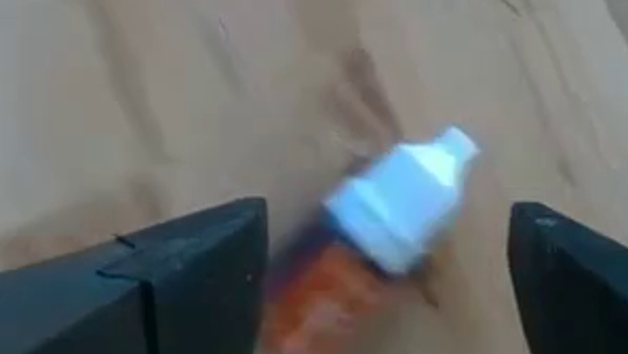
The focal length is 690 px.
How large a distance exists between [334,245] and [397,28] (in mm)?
44

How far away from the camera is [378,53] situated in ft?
0.424

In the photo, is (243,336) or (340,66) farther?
(340,66)

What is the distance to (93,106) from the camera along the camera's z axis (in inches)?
5.59

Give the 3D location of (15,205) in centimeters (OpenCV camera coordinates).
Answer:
(-6.2, 0.6, 14.5)

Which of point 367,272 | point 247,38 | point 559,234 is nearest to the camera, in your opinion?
point 559,234

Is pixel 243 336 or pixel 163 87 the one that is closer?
pixel 243 336

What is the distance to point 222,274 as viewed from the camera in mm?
82

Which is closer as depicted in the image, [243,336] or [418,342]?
[243,336]

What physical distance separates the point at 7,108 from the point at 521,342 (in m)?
0.113

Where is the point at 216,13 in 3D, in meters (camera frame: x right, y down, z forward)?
(-0.020, -0.033, 0.137)

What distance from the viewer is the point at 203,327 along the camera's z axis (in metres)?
0.074

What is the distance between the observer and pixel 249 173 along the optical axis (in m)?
0.134

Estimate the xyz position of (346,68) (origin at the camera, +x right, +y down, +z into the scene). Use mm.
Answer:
(6, -21, 131)

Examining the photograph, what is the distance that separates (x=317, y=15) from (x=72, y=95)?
0.054 metres

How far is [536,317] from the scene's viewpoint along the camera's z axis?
97 millimetres

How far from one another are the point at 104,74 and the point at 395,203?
69 mm

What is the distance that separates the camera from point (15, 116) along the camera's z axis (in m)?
0.146

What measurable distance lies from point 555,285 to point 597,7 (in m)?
0.059

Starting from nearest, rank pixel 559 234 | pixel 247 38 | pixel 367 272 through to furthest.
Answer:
pixel 559 234 < pixel 367 272 < pixel 247 38

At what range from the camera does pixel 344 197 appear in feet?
0.377

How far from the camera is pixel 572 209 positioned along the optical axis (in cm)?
12.1

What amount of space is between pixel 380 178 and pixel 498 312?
0.108ft
